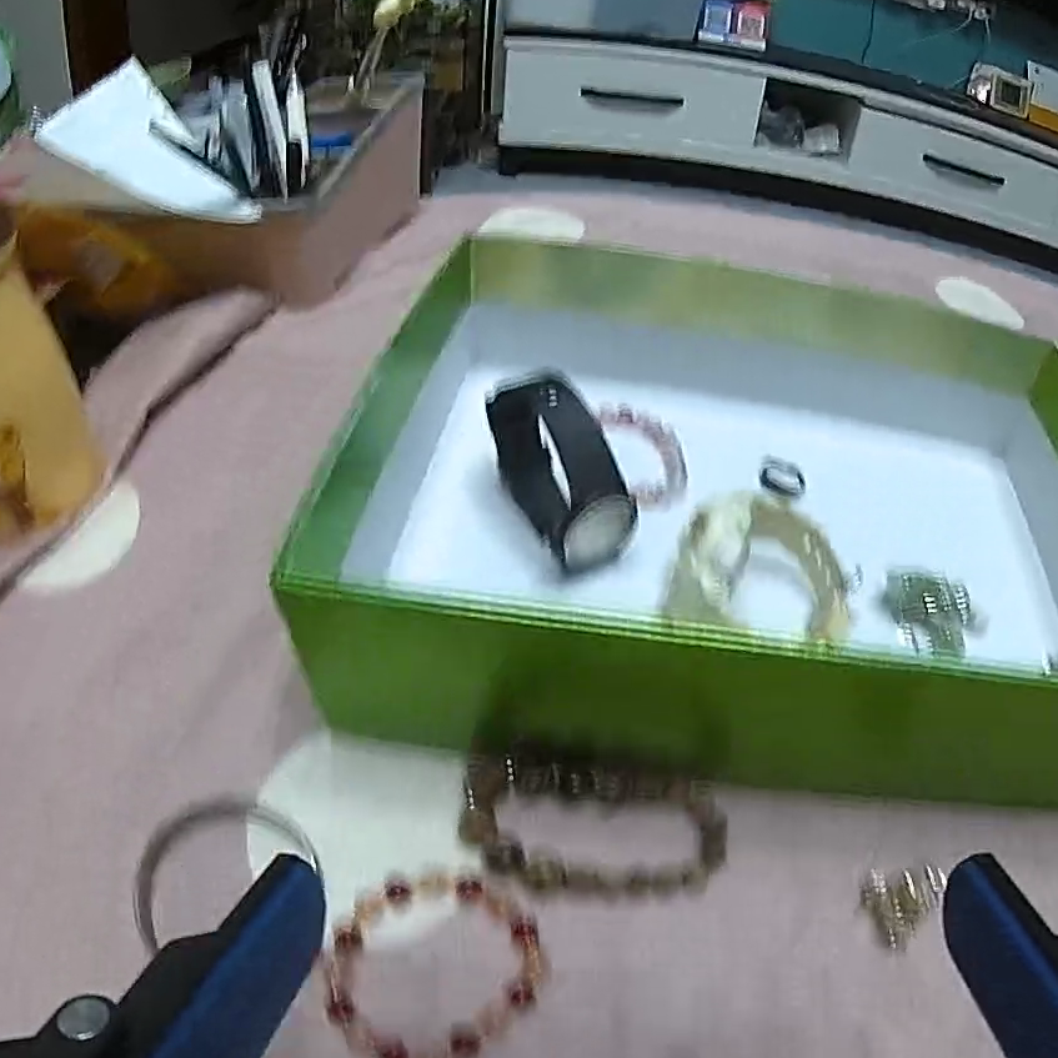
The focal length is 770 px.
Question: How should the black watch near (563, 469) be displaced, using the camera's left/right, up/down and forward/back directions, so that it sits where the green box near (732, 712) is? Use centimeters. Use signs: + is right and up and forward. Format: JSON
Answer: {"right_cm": 4.8, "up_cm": -7.5, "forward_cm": -5.3}

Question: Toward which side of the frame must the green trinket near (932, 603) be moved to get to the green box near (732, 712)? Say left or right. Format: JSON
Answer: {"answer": "left"}

